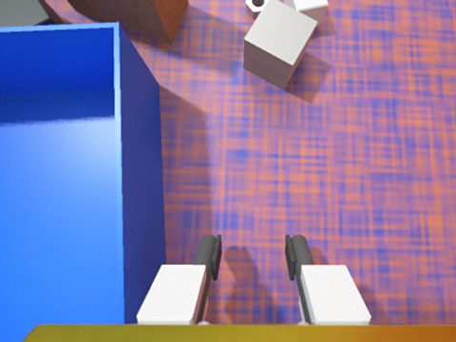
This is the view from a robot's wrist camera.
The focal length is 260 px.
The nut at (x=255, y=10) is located 17 centimeters from the end effector's fingertips.
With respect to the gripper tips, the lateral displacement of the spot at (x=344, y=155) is 7 centimeters to the right.
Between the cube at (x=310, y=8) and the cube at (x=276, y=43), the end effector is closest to the cube at (x=276, y=43).
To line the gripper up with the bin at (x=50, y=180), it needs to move 14 centimeters to the left.
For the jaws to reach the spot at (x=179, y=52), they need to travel 6 centimeters to the left, 11 centimeters up and 8 centimeters forward.
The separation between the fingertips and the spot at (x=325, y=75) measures 14 centimeters.
